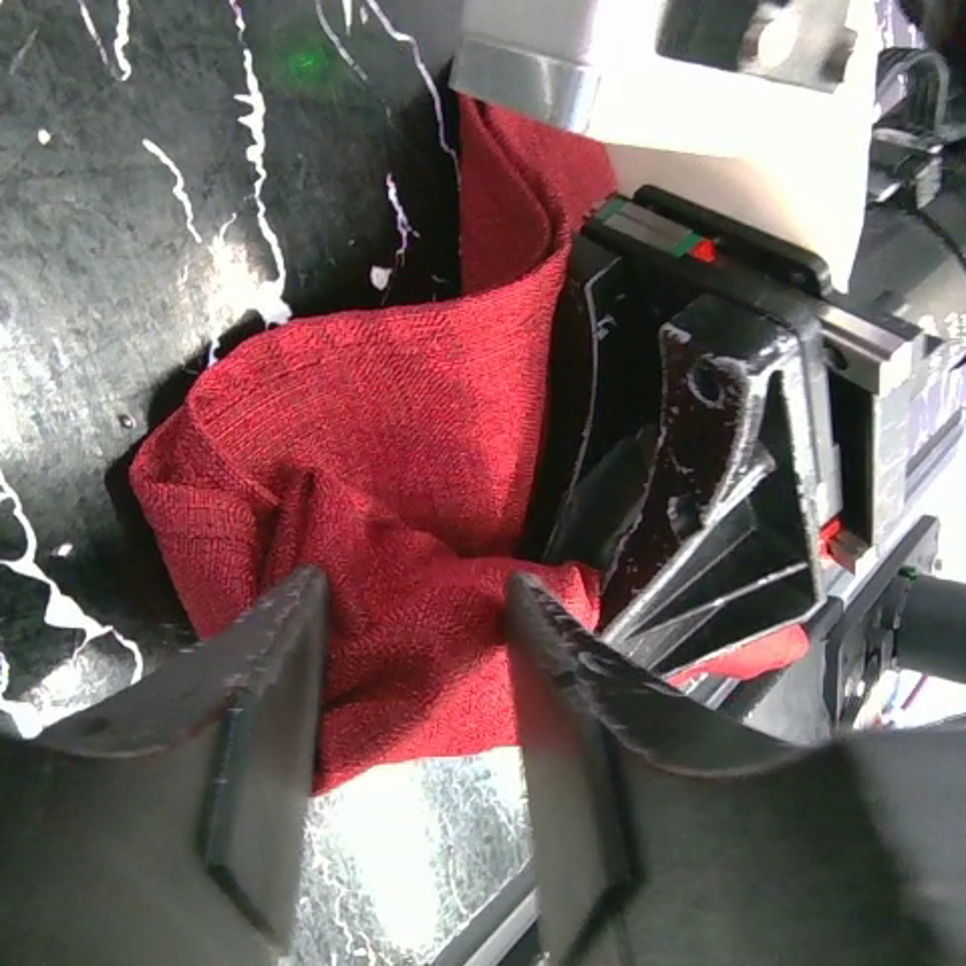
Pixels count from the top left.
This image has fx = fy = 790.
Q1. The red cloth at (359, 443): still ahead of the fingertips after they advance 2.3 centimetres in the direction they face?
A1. yes

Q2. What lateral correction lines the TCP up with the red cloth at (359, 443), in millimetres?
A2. Best guess: 14 millimetres to the left.

